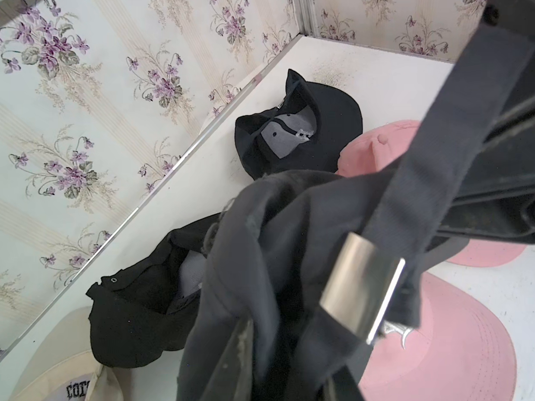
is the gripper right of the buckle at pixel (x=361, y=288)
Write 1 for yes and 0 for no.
0

